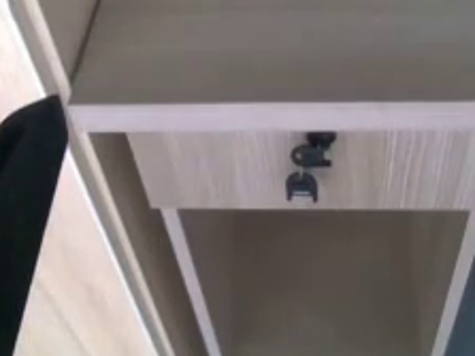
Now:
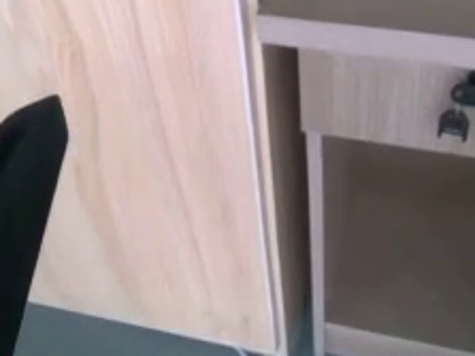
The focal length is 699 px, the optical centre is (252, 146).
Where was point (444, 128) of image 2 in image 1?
[292, 191]
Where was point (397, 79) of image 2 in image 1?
[235, 149]
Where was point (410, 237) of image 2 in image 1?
[303, 269]
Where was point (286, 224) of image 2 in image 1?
[164, 294]
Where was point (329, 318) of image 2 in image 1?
out of view
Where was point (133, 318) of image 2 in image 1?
out of view
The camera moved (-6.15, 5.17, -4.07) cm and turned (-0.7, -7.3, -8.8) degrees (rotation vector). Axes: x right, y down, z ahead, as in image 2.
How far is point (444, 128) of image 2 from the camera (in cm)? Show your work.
Match in image 1: (292, 191)
Lens distortion: small
Corrected for the turn = (292, 191) rotated by (0.7, 7.3, 8.8) degrees = (375, 196)
Shift in x = 375 - 444 = -69 px
Pixels from centre = 375 - 252 = 123 px
Depth = (focal length × move right - pixels from centre × move ahead) / shift = (699 × (-6.15) - 123 × (-4.07)) / (-69) = (-4298.85 - (-500.61)) / (-69) = -3798.24 / (-69) = 55.0 cm
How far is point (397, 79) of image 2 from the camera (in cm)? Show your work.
Match in image 1: (235, 149)
Lens distortion: small
Corrected for the turn = (235, 149) rotated by (0.7, 7.3, 8.8) degrees = (324, 145)
Shift in x = 324 - 397 = -73 px
Pixels from centre = 324 - 252 = 72 px
Depth = (focal length × move right - pixels from centre × move ahead) / shift = (699 × (-6.15) - 72 × (-4.07)) / (-73) = (-4298.85 - (-293.04)) / (-73) = -4005.81 / (-73) = 54.9 cm
